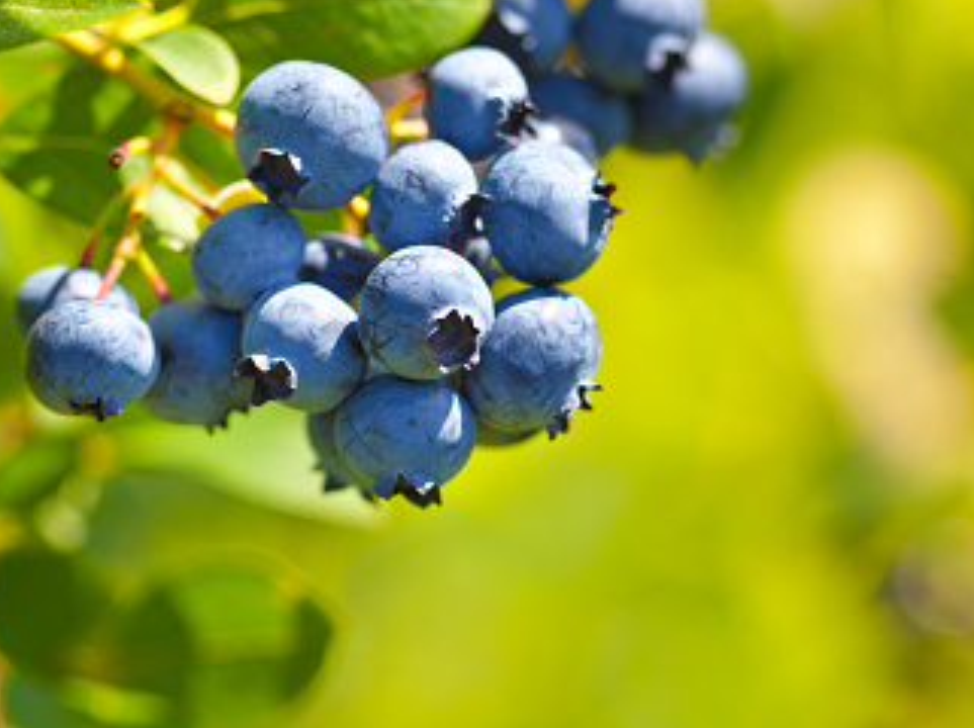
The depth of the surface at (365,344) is 0.206 meters.
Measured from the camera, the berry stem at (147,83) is 0.243 meters away.
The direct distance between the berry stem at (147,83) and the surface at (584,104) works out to 0.050 meters.
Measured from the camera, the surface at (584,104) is 0.255 meters away.
